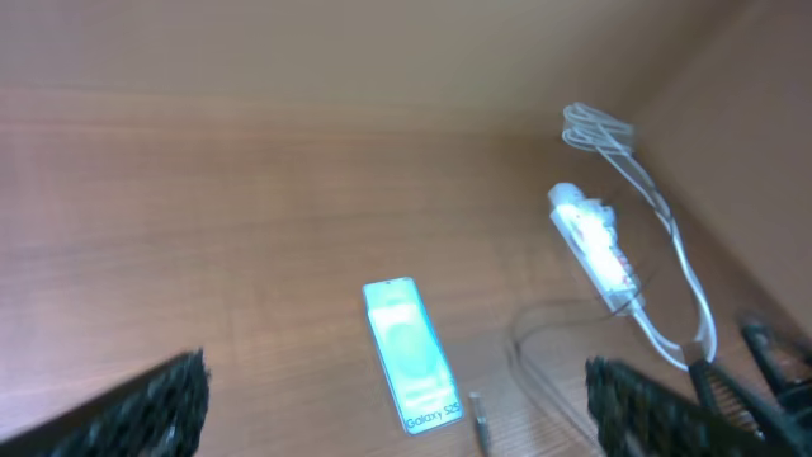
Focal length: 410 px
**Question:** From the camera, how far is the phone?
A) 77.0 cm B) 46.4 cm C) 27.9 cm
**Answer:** B

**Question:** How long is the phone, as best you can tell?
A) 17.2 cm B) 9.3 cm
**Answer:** A

